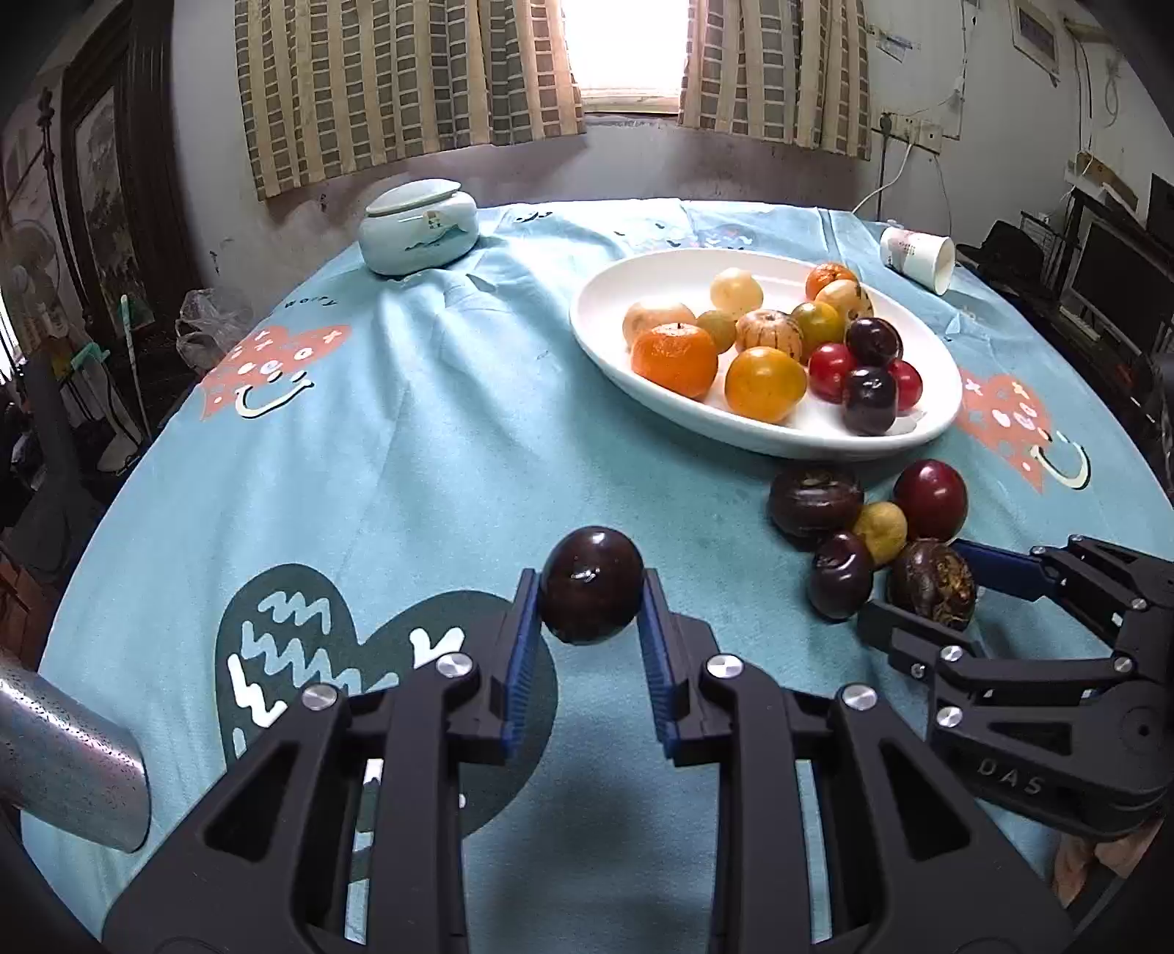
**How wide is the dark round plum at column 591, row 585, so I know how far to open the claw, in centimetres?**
Probably around 2.5 centimetres.

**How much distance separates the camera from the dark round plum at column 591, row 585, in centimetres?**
Its depth is about 10.2 centimetres.

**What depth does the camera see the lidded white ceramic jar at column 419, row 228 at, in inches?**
15.2 inches, roughly.

